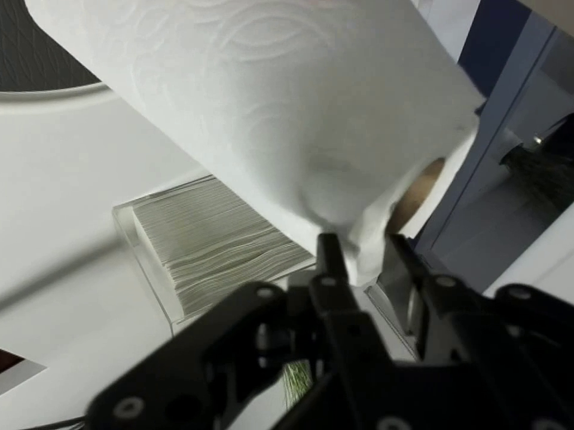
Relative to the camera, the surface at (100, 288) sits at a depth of 26.4 in.
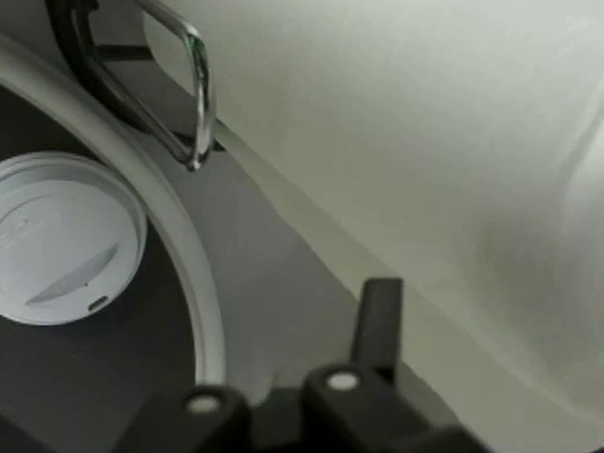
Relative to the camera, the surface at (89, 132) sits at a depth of 16.5 in.
